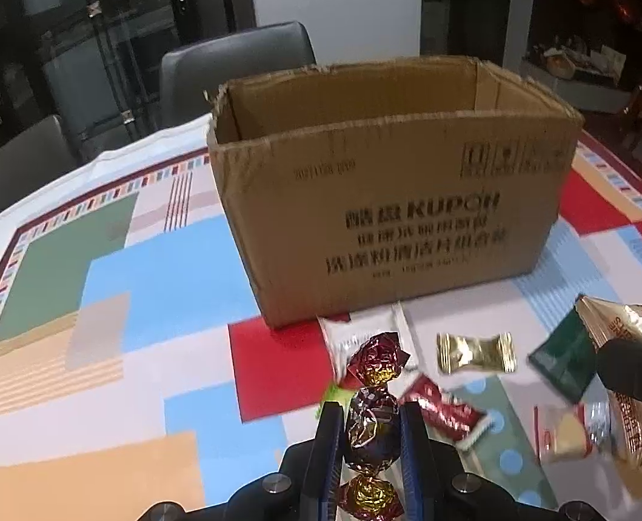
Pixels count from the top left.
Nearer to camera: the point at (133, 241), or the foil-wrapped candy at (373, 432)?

the foil-wrapped candy at (373, 432)

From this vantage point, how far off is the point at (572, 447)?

17.7 cm

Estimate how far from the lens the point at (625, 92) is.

175.4 cm

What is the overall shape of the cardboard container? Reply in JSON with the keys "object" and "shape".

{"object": "cardboard container", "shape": "rectangular box"}

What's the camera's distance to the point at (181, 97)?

80.1 cm

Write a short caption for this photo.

Robot gripper holding a wrapped candy

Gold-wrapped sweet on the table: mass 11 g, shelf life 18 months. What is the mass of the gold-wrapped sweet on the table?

11 g

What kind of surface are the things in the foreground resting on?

They are on a table covered with a colourful patchwork-patterned tablecloth.

